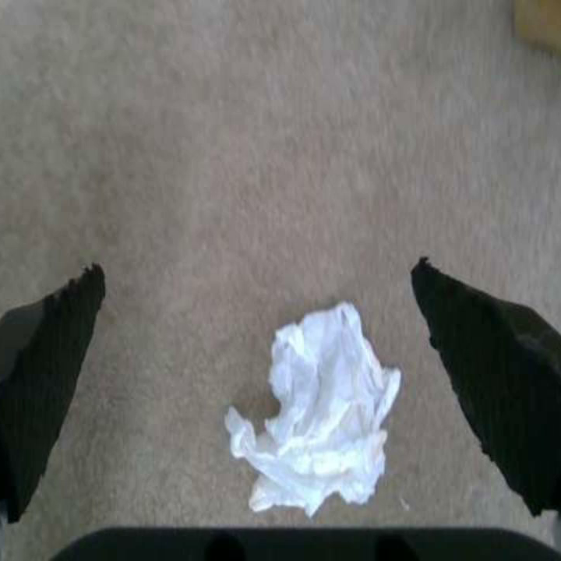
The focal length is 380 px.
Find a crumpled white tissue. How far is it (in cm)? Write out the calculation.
Location: (314, 412)
Edge pixels: (230, 444), (400, 386)
Span in the image = √((400 − 230)² + (444 − 386)²) = 180 px
True span ≈ 10.0 cm
Distance = focal length × true span ÷ span in the image = 380 × 10.0 ÷ 180 = 21.1 cm
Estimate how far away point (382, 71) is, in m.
0.226
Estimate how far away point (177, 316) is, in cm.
25.7
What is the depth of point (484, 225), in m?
0.209
